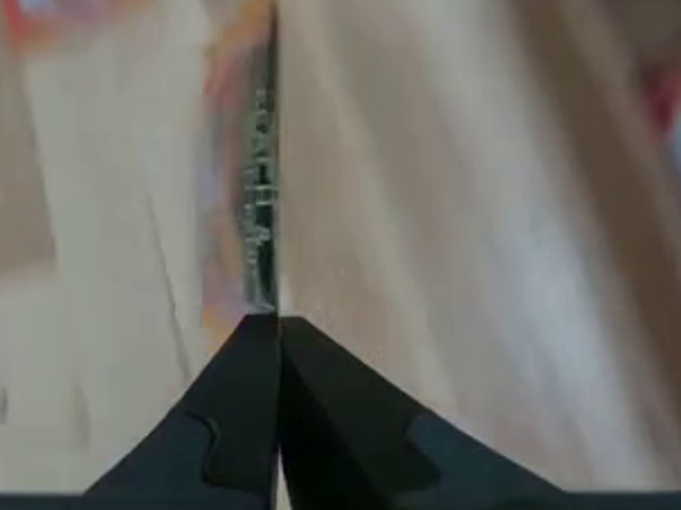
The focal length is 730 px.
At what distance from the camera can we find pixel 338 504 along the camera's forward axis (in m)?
0.07

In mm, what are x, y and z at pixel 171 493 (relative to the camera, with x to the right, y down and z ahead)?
(-13, 19, 57)

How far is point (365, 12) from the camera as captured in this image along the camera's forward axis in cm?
30.8

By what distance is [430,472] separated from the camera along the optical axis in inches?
2.56

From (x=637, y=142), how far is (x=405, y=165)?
0.08 m

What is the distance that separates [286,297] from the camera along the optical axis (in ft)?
0.92

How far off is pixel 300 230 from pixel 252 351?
195 millimetres

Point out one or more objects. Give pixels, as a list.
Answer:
- held sachet (243, 176)

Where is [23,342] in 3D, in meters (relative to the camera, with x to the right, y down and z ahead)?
(-0.127, 0.036, 0.279)

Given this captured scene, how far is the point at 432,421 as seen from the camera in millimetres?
76

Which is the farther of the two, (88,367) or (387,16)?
(387,16)

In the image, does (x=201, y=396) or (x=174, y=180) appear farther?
(x=174, y=180)

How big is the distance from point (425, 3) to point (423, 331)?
13.5 centimetres

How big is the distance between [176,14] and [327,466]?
0.28 m

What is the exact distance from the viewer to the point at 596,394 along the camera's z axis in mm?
266

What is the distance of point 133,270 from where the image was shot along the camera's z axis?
0.935 feet

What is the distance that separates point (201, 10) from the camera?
0.31 m

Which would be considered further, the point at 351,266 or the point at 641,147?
the point at 351,266
